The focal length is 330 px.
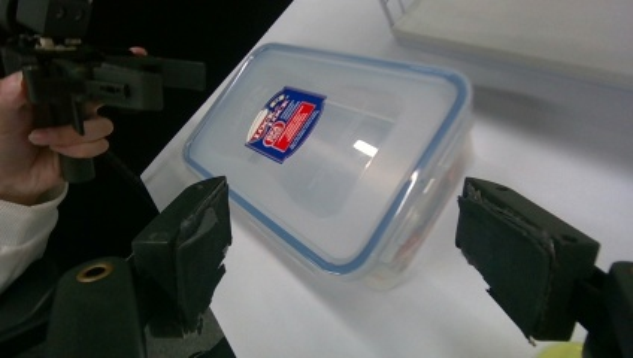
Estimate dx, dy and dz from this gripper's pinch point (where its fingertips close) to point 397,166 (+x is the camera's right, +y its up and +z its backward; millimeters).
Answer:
(30, 12, -42)

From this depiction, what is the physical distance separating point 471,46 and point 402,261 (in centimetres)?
16.3

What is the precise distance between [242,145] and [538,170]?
182 mm

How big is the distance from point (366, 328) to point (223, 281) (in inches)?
5.05

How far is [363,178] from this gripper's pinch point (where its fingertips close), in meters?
0.052

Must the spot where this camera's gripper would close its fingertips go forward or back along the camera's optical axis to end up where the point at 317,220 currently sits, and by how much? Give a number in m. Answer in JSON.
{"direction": "forward", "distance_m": 0.053}

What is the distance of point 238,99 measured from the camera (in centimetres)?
25.1

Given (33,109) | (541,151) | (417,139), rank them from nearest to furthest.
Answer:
(417,139)
(541,151)
(33,109)

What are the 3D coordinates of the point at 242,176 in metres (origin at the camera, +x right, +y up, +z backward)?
(-0.047, 0.001, -0.206)

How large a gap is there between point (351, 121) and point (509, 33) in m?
0.137

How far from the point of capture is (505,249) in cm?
7.4

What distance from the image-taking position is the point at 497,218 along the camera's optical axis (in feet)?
0.249

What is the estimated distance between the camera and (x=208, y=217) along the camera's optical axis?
79 mm

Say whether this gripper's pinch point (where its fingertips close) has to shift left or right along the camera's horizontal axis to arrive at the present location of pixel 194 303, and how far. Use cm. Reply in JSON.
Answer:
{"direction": "left", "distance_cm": 3.5}

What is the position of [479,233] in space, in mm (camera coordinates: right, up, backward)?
(42, -14, -84)

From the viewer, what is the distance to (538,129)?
19.7 cm

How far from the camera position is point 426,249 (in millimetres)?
199

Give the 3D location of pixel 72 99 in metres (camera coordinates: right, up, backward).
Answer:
(-0.147, 0.048, -0.194)

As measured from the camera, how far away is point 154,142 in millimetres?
503

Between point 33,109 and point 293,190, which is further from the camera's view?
point 33,109

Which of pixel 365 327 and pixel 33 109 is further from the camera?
pixel 33 109

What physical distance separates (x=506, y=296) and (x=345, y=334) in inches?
5.72

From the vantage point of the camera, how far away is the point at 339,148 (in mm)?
176

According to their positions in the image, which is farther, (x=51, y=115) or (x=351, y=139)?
(x=51, y=115)

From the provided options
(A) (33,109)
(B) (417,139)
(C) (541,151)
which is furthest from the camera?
(A) (33,109)

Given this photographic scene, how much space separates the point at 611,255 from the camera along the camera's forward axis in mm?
155

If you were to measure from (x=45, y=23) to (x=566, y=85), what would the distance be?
0.348 m
